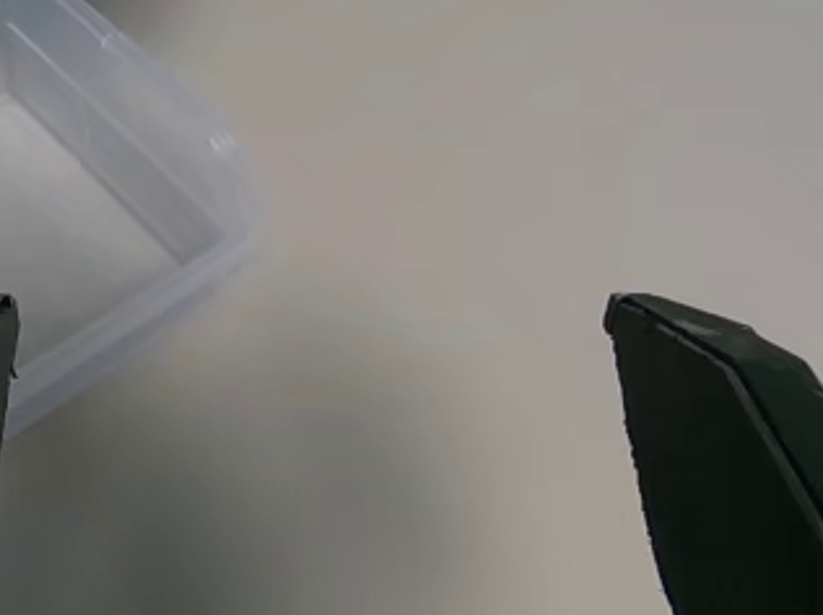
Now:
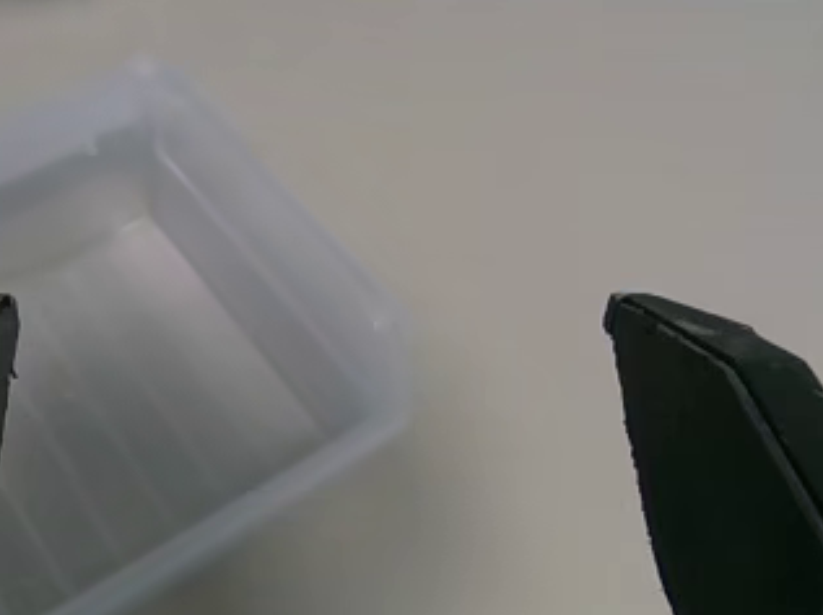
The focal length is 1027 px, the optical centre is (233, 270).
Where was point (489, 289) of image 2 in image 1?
[331, 127]
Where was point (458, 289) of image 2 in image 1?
[302, 129]
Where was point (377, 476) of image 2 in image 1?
[228, 298]
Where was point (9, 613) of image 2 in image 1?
out of view
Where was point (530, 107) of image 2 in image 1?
out of view
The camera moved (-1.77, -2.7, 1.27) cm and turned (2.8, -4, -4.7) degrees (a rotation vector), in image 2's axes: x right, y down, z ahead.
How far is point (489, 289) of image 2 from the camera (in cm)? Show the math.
Same point in image 1: (331, 127)
Lens distortion: small
Without the rotation = (331, 127) rotated by (-2.8, 4, 4.7) degrees = (413, 188)
Disparity in y = 188 − 289 = -101 px
Pixels from centre = 188 − 270 = -82 px
Depth = (focal length × move down − pixels from centre × move ahead) ÷ disparity = (1027 × (-2.7) − (-82) × 1.27) ÷ (-101) = (-2772.9 − (-104.14)) ÷ (-101) = -2668.76 ÷ (-101) = 26.4 cm
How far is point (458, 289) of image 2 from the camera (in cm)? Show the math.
Same point in image 1: (302, 129)
Lens distortion: small
Without the rotation = (302, 129) rotated by (-2.8, 4, 4.7) degrees = (383, 188)
Disparity in y = 188 − 289 = -101 px
Pixels from centre = 188 − 270 = -82 px
Depth = (focal length × move down − pixels from centre × move ahead) ÷ disparity = (1027 × (-2.7) − (-82) × 1.27) ÷ (-101) = (-2772.9 − (-104.14)) ÷ (-101) = -2668.76 ÷ (-101) = 26.4 cm
